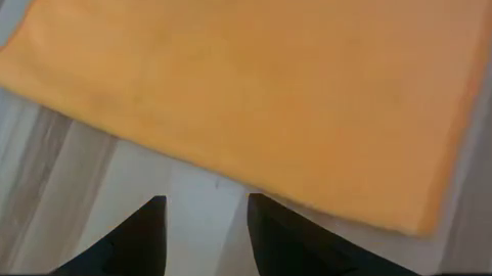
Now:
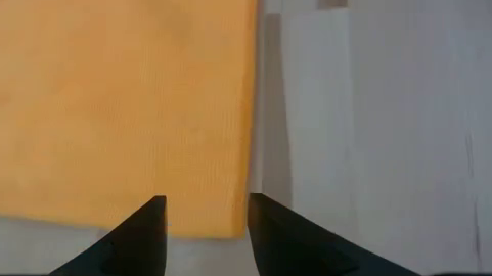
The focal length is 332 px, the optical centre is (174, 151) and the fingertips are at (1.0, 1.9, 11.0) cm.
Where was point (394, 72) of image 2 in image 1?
out of view
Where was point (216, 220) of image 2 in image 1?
[403, 212]
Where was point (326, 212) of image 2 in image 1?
out of view
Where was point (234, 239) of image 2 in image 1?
[417, 237]
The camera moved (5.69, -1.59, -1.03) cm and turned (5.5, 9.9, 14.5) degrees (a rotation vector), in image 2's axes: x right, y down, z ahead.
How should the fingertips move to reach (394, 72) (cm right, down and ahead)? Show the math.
In image 1: out of view, so can't triangulate
Depth by eye ~ 16.4 cm
Right of the camera ~ 11.0 cm
Down from the camera ~ -4.0 cm
From the fingertips = (right, down, depth) - fingertips = (11.0, -4.0, 16.4) - (1.0, 1.9, 11.0) = (10.0, -5.9, 5.4) cm
Would closing now pinch that exact spot? no
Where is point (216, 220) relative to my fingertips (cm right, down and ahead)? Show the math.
In image 1: (403, 212)
Lens distortion: small
Corrected for the turn = (403, 212) rotated by (-5.5, -9.9, -14.5) degrees = (340, 190)
Disparity in x = 340 - 216 = 124 px
Pixels from centre = 340 - 174 = 166 px
Depth = (focal length * move right - pixels from centre * move ahead) / disparity = (332 * 5.69 - 166 * (-1.03)) / 124 = (1889.08 - (-170.98)) / 124 = 2060.06 / 124 = 16.6 cm
Right of the camera = (x - centre x) * depth / focal length = (216 - 174) * 16.6 / 332 = 2.1 cm
Down from the camera = (y - centre y) * depth / focal length = (220 - 151) * 16.6 / 332 = 3.5 cm
From the fingertips = (right, down, depth) - fingertips = (2.1, 3.5, 16.6) - (1.0, 1.9, 11.0) = (1.1, 1.6, 5.6) cm
Would closing now pinch that exact spot? no
